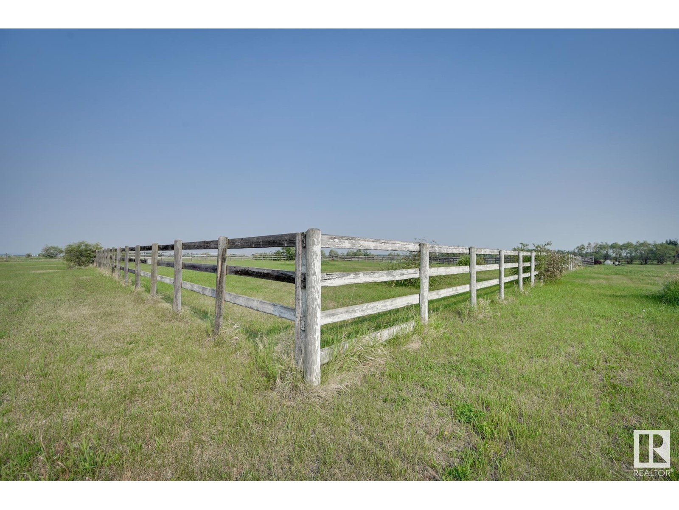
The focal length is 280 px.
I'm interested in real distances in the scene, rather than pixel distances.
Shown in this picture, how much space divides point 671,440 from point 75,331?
27.9 ft

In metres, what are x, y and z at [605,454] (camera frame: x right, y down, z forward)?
(2.12, 1.59, 2.26)

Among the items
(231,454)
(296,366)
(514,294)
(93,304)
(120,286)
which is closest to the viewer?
(231,454)

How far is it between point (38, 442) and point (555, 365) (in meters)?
5.69

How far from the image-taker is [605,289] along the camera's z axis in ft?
38.2

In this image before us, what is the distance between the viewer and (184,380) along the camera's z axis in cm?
347

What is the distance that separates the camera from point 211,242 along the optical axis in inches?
219

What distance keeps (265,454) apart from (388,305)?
2810 millimetres

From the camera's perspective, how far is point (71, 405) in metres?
2.92

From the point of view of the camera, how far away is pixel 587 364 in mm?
3980

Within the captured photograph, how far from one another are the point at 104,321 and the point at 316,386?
18.9ft

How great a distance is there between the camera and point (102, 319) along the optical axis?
6391 millimetres

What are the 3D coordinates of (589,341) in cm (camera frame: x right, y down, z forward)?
(434, 150, 492)

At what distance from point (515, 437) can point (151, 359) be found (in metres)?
4.60

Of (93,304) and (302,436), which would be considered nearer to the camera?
(302,436)

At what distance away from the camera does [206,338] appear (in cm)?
498

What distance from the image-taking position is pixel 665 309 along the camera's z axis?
7.22 meters

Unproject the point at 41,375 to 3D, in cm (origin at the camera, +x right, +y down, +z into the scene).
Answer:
(-377, 151, 358)

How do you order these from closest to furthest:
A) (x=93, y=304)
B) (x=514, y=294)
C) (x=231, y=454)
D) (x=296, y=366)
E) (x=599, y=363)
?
(x=231, y=454) < (x=296, y=366) < (x=599, y=363) < (x=93, y=304) < (x=514, y=294)

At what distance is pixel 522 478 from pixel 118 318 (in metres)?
7.81

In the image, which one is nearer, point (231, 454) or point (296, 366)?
point (231, 454)

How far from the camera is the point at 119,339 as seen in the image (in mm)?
5047

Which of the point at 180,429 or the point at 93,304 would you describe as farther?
the point at 93,304
